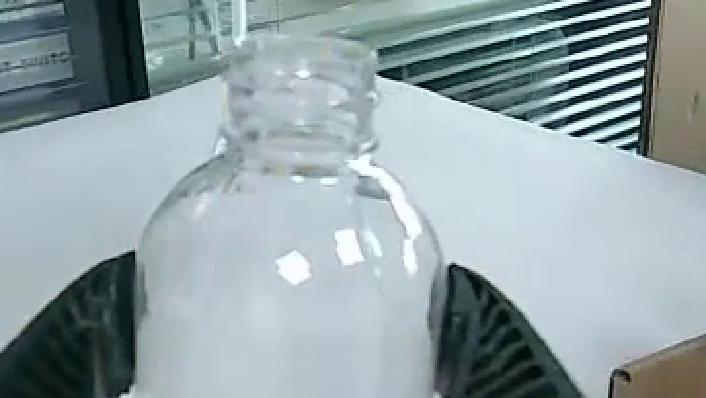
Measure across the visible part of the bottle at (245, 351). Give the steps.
Real span ≈ 4.2 cm
Edge pixels: (136, 348), (433, 357)
Span in pixels = √((433 − 136)² + (357 − 348)²) = 297 px
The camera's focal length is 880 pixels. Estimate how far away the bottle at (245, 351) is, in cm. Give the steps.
Depth = focal length × real span ÷ span in pixels = 880 × 4.2 ÷ 297 = 12.4 cm
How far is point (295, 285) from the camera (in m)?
0.117
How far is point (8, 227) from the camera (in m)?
0.521
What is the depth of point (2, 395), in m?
0.101
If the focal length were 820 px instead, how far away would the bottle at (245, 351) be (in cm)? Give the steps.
Depth = focal length × real span ÷ span in pixels = 820 × 4.2 ÷ 297 = 11.6 cm
